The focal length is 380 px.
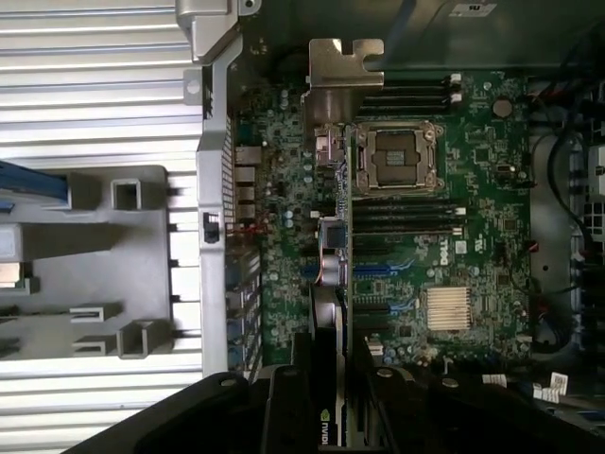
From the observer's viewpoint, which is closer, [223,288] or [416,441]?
[416,441]

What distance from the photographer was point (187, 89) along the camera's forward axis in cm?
25.6

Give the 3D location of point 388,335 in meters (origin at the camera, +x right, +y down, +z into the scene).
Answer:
(0.091, 0.110, 0.393)

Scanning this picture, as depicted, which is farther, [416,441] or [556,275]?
[556,275]

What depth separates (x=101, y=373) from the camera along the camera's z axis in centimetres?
41.4

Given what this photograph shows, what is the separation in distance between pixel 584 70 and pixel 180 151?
0.43m

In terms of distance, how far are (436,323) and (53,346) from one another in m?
0.42

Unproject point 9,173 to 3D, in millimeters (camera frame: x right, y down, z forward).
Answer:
(-236, -46, 297)

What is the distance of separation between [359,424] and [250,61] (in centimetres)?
27.2

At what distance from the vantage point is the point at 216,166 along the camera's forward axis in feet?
0.79

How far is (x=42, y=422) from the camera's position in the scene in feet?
1.37

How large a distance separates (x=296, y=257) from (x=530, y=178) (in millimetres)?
261

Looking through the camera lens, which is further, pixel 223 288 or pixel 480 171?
pixel 480 171

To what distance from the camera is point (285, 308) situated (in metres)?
0.39

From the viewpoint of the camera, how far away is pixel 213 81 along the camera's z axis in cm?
25.4

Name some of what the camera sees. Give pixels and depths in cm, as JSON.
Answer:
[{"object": "silver metal end bracket", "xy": [345, 66], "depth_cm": 14.3}, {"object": "green motherboard", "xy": [473, 189], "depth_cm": 39.0}]

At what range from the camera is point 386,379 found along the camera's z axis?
0.11 m

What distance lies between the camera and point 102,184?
403 millimetres
